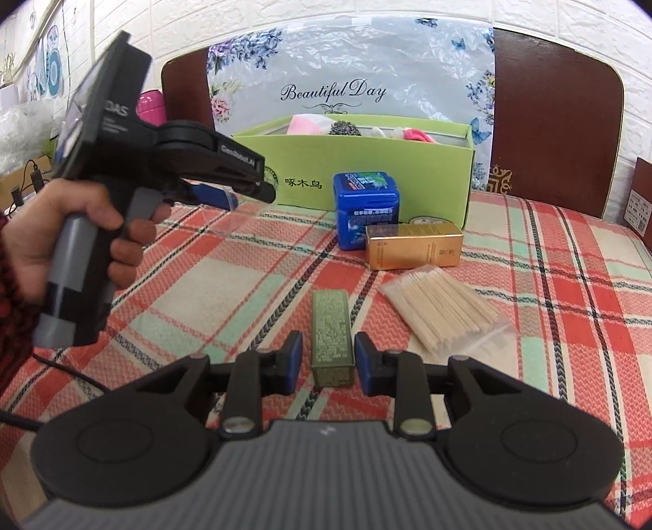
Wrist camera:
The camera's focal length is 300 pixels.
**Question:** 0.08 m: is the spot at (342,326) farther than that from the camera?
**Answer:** Yes.

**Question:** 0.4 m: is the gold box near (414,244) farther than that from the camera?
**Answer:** No.

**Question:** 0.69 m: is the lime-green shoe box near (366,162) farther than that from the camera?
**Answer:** No.

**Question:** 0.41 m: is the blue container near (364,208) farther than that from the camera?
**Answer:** No.

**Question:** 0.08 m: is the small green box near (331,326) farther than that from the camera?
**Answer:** Yes.

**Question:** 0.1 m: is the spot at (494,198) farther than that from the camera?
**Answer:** Yes.

